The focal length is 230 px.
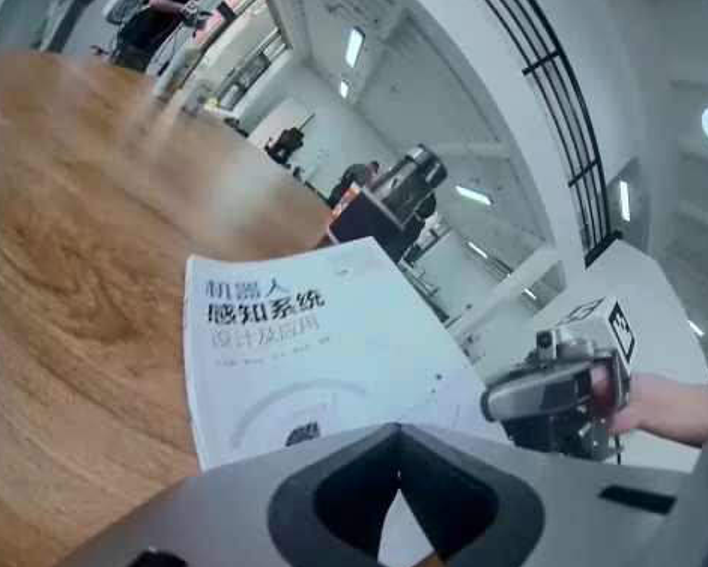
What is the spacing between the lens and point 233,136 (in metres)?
0.65

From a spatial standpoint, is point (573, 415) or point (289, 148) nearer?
point (573, 415)

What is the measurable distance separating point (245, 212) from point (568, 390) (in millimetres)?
448

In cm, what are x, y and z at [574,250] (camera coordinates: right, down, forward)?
(318.3, -59.9, 239.5)

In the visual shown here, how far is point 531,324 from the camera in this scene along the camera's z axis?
293.2 cm

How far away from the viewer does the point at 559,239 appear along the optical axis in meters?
2.31

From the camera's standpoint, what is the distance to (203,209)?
26.4cm

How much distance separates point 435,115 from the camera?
3123 mm

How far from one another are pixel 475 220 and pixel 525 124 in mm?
3130

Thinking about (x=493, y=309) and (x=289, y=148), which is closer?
(x=493, y=309)

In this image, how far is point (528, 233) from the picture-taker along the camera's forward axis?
11.072ft

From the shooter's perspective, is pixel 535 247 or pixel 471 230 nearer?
pixel 535 247

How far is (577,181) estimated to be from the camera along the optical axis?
204.2 centimetres

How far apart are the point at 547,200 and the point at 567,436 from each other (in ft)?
10.06

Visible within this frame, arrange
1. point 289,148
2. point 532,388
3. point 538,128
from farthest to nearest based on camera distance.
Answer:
point 289,148, point 538,128, point 532,388

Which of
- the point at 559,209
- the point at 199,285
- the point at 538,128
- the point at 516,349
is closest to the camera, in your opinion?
the point at 199,285

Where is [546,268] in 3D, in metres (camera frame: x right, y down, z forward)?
(2.706, -0.292, 2.542)

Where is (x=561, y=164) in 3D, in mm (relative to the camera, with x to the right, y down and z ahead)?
(2274, -1470, 1821)

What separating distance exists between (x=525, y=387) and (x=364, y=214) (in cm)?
29.0

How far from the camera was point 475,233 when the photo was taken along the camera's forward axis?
454.1 centimetres

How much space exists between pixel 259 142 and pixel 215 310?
6.97 meters

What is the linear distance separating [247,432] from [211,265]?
145mm

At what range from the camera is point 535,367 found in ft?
0.56
